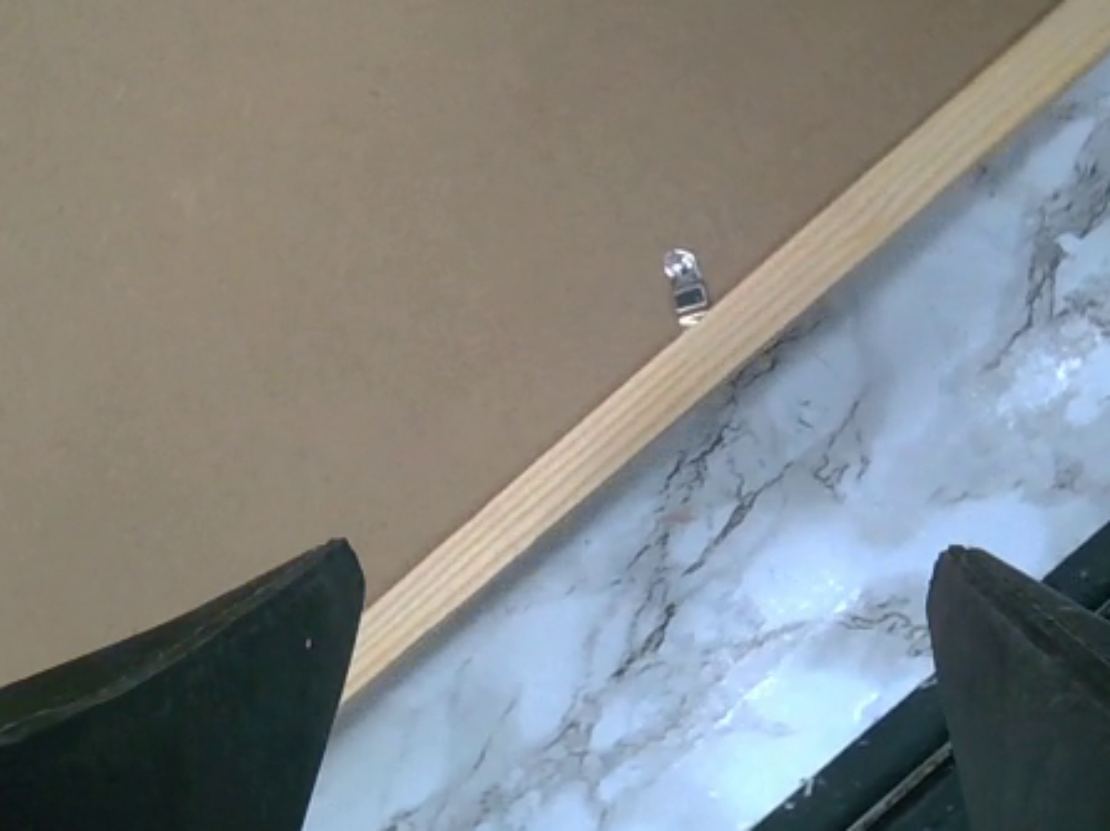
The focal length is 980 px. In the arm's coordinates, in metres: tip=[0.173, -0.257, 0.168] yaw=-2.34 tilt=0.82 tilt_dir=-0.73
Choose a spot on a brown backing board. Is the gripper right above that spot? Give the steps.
Brown backing board: pixel (299, 155)
Where the gripper would land: (692, 485)
Offset right in the image ≈ -0.112 m
Offset up in the image ≈ 0.098 m
Image right, in the arm's axes = (cos(yaw), sin(yaw)) = (cos(-2.34), sin(-2.34)) = (-0.696, -0.718)
Image up, in the arm's axes = (-sin(yaw), cos(yaw)) = (0.718, -0.696)
Move = offset right × image right + offset up × image up = -0.112 × (-0.696, -0.718) + 0.098 × (0.718, -0.696) = (0.148, 0.012) m
Target = tip + move = (0.173, -0.257) + (0.148, 0.012) = (0.321, -0.245) m
Length of the move = √(0.148² + 0.012²) = 0.148 m
Lined up (within 0.02 m)? 0.148 ≥ 0.02, so no
